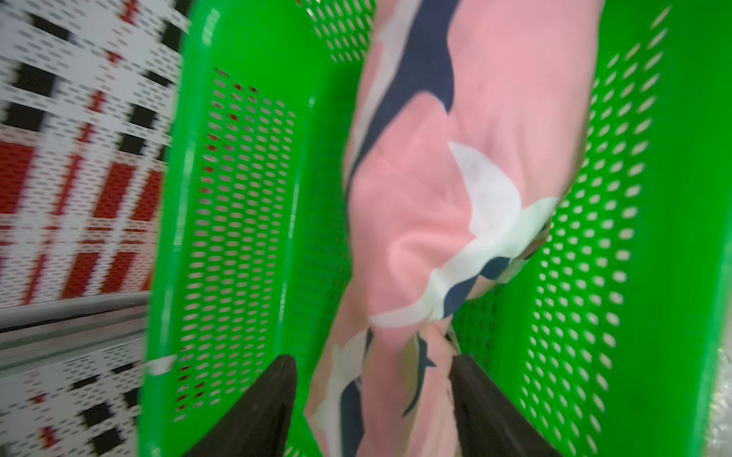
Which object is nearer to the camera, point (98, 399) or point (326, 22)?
point (326, 22)

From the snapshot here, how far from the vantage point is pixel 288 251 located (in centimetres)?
24.0

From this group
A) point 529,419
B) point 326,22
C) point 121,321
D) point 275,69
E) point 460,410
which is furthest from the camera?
point 121,321

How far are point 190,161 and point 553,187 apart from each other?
0.690 ft

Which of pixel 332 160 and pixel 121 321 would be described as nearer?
pixel 332 160

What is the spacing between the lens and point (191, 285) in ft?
0.617

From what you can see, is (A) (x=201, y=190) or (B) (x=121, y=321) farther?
(B) (x=121, y=321)

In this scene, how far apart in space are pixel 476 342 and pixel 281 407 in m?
0.132

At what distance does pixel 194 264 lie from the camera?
188 millimetres

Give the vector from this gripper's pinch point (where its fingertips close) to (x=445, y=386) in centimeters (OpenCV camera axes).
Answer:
(3.0, 0.9, 0.7)

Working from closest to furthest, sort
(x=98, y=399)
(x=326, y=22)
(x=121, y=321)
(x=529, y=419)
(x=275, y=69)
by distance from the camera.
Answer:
(x=529, y=419)
(x=326, y=22)
(x=275, y=69)
(x=98, y=399)
(x=121, y=321)

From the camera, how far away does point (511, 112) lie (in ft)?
0.288

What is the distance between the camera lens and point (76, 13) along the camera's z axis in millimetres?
190

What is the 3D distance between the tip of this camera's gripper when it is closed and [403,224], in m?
0.053

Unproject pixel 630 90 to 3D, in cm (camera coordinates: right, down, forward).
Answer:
(9.3, -4.5, 9.1)

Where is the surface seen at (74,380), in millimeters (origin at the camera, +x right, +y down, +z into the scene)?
(-330, 163, 287)

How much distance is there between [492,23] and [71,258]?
437 millimetres

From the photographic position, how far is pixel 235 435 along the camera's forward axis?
0.207ft

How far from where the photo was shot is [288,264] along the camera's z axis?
0.788ft

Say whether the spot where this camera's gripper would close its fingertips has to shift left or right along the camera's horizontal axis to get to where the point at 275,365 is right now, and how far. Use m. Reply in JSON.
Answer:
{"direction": "left", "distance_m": 0.032}

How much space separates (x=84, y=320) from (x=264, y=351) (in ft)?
0.864

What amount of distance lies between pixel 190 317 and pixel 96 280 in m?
0.245

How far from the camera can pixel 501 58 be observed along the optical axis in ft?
0.280

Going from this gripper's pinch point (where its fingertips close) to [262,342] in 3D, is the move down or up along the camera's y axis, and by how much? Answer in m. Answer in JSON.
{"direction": "down", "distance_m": 0.051}

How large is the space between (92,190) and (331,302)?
0.903ft

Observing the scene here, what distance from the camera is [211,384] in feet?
0.686

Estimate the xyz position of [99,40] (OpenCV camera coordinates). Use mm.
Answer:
(-217, -140, 206)
